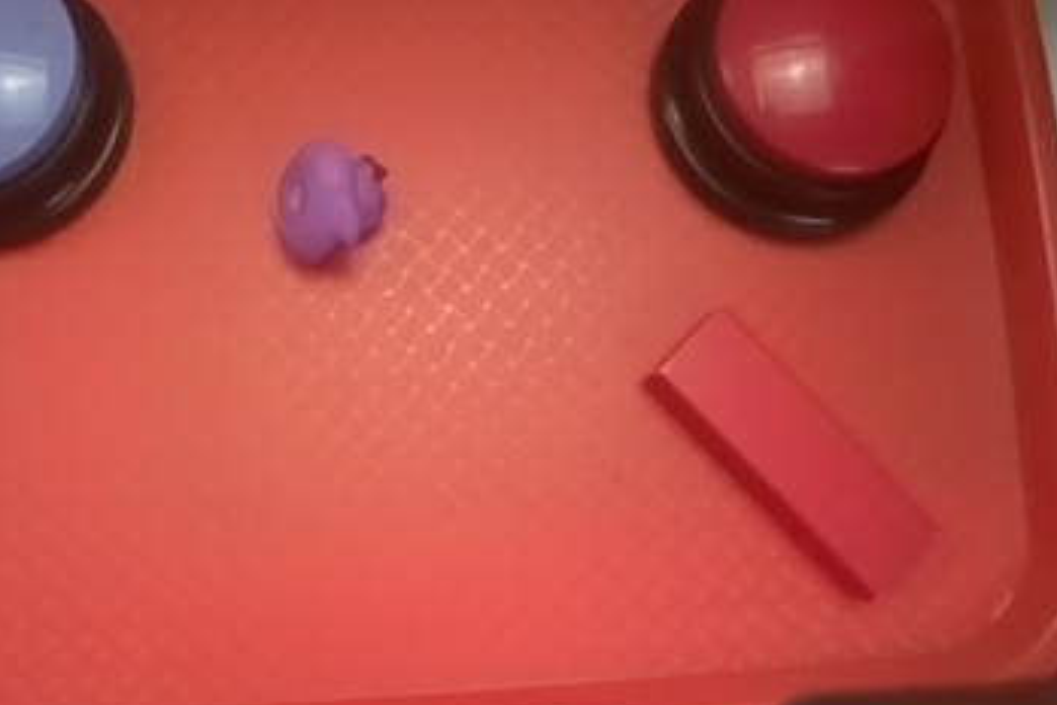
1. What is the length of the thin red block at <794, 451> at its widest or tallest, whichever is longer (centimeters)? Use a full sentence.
The estimate for the length of the thin red block at <794, 451> is 9.2 centimeters.
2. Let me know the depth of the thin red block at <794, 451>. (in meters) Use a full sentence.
The thin red block at <794, 451> lies at roughly 0.284 meters from the camera.
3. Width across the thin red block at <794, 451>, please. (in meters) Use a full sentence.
The physical width of the thin red block at <794, 451> comes out to 0.034 meters.
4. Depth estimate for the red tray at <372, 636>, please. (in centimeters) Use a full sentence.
The red tray at <372, 636> lies at roughly 28.3 centimeters from the camera.
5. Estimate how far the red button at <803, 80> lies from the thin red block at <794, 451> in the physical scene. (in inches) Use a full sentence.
A string stretched from the thin red block at <794, 451> to the red button at <803, 80> would measure 4.1 inches.
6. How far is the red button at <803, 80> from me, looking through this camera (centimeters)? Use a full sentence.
The z-distance from the camera to the red button at <803, 80> is 27.4 centimeters.
